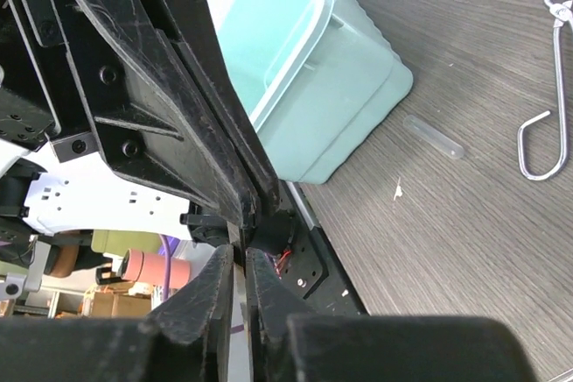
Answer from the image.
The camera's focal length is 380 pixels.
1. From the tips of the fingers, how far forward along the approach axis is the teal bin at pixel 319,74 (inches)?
9.1 in.
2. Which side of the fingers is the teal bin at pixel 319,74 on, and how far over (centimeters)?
Best guess: 6.9 cm to the right.
